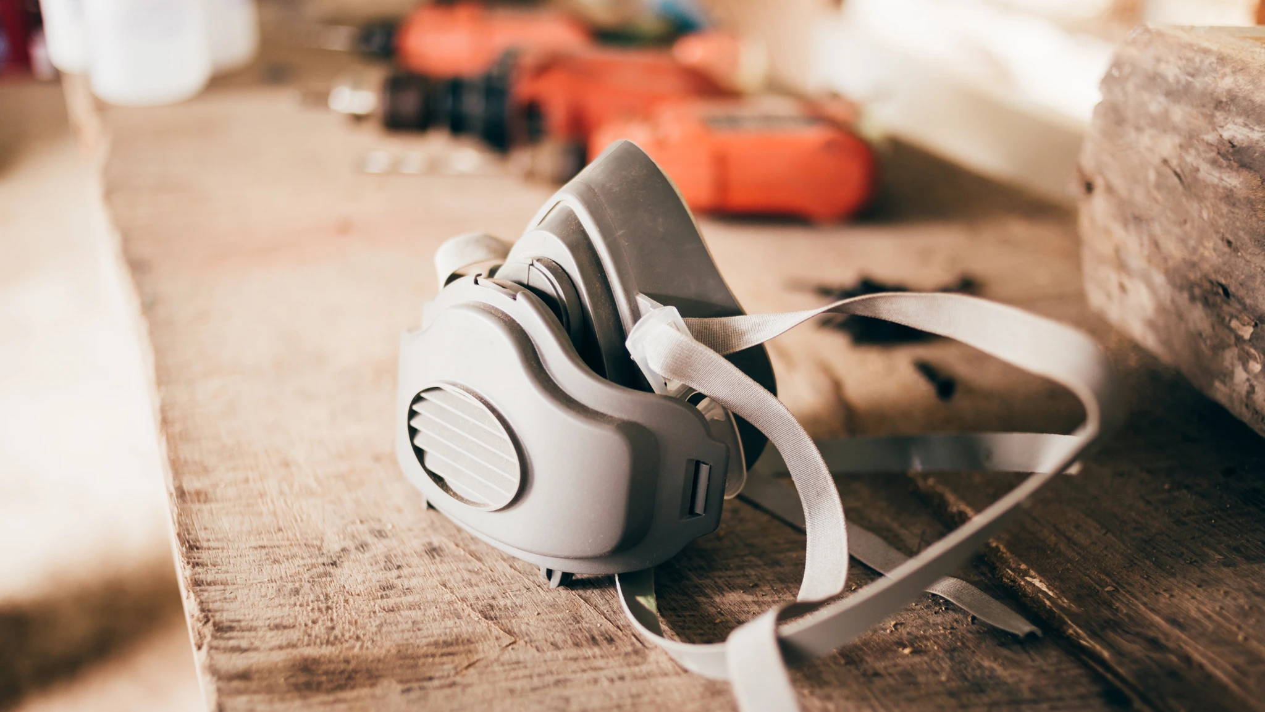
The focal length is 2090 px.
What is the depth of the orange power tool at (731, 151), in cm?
82.8
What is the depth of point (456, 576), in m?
0.573
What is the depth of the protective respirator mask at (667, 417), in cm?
53.4
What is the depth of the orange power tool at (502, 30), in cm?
125.8
